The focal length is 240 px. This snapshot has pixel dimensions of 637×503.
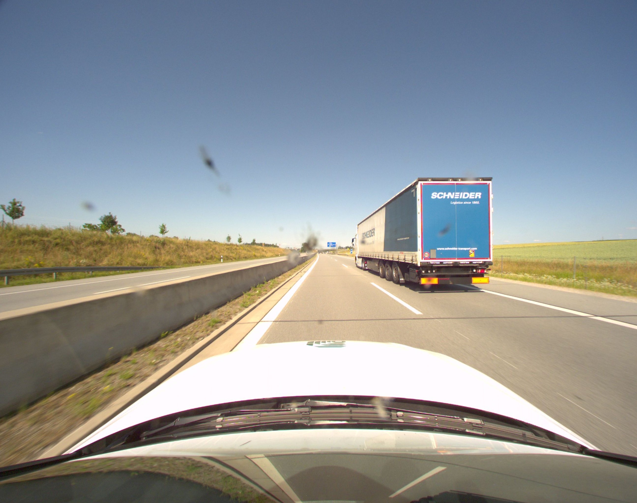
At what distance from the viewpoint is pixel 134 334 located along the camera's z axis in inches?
145

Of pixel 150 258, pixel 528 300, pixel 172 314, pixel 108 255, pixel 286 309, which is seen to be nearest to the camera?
pixel 172 314

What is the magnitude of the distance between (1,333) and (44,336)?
0.37 metres

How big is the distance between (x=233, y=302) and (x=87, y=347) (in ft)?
13.3

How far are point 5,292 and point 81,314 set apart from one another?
36.5 feet

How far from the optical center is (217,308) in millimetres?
6300

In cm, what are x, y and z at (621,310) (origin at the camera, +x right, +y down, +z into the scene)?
(719, 143, 574)

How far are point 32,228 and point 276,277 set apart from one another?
21526 mm

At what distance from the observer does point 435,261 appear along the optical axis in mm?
7429

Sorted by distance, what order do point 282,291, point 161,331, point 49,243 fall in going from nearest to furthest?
point 161,331 < point 282,291 < point 49,243

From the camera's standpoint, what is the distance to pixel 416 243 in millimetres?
8257

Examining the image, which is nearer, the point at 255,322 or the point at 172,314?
the point at 172,314

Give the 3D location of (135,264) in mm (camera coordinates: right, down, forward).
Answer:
(-18120, 1390, 23061)

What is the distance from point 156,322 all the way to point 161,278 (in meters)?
11.3

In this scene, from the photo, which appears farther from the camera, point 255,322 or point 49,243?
point 49,243

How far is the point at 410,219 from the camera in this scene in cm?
881

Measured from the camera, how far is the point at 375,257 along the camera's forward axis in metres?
14.7

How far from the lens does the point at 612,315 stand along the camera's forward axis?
5.30 metres

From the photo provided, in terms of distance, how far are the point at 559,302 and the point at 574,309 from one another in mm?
806

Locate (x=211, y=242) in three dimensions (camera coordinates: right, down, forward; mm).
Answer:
(-24154, -1552, 51597)

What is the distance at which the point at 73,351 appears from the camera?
287cm

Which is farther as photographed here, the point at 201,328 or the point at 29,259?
the point at 29,259

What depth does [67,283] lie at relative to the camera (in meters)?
12.0
